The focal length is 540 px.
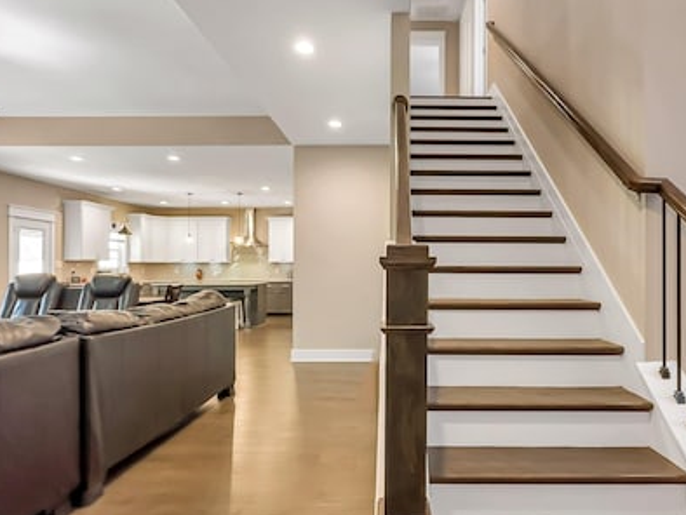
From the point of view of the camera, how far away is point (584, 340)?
241 cm

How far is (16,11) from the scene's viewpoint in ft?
12.9

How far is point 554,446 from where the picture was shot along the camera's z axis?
2.01m

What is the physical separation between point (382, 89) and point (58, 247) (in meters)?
7.67

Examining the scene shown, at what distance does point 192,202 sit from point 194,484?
33.0 feet

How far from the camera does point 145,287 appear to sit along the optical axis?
35.4ft

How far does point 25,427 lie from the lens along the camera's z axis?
2.29 m

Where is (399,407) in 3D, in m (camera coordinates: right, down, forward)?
(0.16, 0.40, 1.43)

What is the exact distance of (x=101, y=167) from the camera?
812 cm

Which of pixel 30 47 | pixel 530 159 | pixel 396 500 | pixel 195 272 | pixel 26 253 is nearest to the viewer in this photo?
pixel 396 500

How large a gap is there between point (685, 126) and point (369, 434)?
252 centimetres

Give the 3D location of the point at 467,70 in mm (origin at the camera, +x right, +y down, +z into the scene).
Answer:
(1711, -2532, 7310)

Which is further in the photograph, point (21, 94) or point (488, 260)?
point (21, 94)

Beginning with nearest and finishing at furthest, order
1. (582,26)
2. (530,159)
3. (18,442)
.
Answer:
(18,442), (582,26), (530,159)

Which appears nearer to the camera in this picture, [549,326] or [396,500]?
[396,500]

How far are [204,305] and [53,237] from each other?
6611mm

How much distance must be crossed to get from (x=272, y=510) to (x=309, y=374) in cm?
312

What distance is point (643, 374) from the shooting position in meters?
2.05

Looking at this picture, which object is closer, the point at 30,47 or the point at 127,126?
the point at 30,47

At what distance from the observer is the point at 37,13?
12.9 ft

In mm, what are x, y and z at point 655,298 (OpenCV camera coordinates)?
(1282, 169, 2100)

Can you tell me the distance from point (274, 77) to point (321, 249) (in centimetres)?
250

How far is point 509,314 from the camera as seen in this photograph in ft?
8.31
